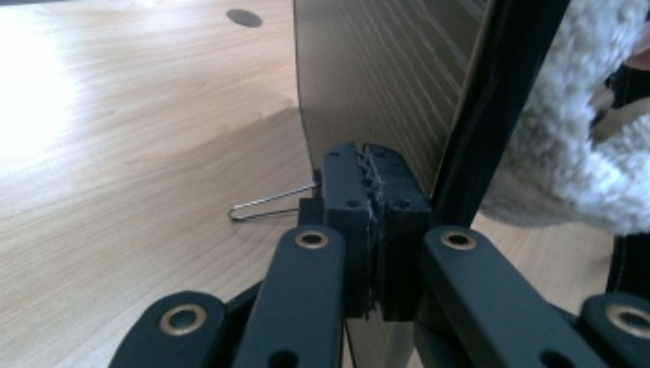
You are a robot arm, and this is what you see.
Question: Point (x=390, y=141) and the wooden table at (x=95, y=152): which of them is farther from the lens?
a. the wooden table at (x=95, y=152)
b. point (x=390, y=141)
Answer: a.

